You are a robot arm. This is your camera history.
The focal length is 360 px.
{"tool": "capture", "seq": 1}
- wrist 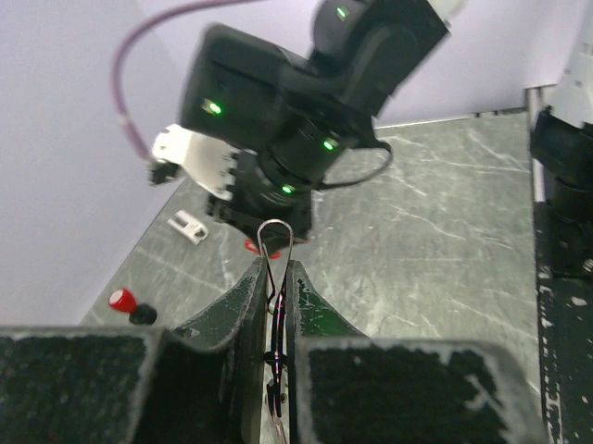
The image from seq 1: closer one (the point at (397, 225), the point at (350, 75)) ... The point at (350, 75)
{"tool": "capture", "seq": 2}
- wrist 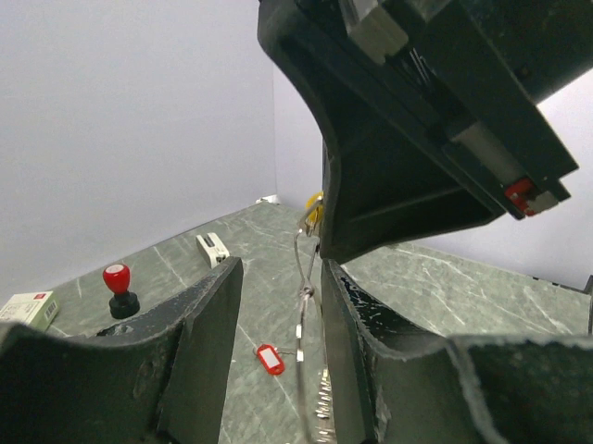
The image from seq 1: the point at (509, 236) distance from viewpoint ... 456 mm
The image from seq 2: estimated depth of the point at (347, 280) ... 115 mm
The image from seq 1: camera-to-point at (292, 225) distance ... 333 mm
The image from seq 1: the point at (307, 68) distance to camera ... 237 mm
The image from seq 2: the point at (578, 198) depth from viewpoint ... 586 mm
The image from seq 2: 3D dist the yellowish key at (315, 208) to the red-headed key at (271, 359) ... 345 mm
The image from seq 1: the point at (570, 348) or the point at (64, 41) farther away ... The point at (64, 41)
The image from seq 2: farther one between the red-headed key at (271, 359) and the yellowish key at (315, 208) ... The red-headed key
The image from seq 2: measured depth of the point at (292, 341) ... 484 mm
